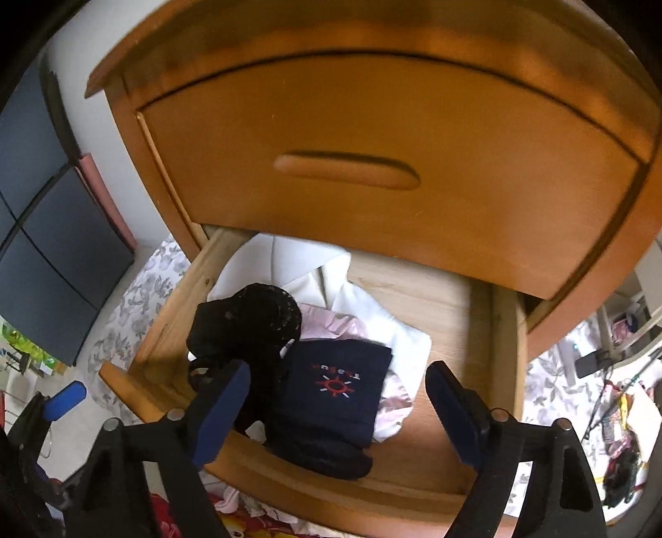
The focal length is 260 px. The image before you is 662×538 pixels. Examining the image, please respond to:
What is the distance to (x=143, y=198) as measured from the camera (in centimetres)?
90.5

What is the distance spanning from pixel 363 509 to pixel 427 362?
6.57 inches

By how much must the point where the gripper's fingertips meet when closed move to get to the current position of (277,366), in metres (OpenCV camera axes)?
(-0.047, 0.023, 0.060)

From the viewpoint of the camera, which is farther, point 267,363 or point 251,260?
point 251,260

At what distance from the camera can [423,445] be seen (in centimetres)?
19.6

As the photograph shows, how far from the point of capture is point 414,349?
23.5 cm

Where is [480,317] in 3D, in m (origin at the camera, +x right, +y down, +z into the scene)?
(0.171, 0.030, 0.263)

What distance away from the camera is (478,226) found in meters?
0.140

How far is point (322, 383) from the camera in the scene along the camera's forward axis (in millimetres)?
199

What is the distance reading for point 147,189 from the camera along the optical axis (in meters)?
0.207

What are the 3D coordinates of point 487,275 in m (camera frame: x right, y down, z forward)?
(0.117, -0.012, 0.170)

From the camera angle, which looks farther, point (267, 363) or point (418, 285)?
point (418, 285)

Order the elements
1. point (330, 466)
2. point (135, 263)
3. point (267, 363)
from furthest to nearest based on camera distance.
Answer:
point (135, 263) > point (267, 363) > point (330, 466)

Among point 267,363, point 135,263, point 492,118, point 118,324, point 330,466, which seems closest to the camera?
point 492,118

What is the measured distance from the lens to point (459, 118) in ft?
0.304

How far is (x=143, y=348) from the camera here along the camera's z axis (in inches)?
7.85

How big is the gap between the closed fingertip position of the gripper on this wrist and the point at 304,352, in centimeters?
9.5

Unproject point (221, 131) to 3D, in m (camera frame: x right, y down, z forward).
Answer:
(-0.080, -0.113, 0.141)

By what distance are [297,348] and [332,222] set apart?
11.3 cm

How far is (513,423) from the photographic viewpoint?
6.1 cm

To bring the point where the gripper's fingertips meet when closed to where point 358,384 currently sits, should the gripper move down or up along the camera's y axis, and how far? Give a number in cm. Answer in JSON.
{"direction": "down", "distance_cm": 4.0}

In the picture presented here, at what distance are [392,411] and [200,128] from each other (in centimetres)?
27.1

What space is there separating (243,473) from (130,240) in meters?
1.767

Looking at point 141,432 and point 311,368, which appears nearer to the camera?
point 141,432

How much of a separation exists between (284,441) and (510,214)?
0.222 metres

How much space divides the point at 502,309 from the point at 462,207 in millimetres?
177

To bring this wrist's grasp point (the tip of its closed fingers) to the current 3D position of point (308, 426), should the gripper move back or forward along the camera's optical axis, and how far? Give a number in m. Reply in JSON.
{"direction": "forward", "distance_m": 0.047}
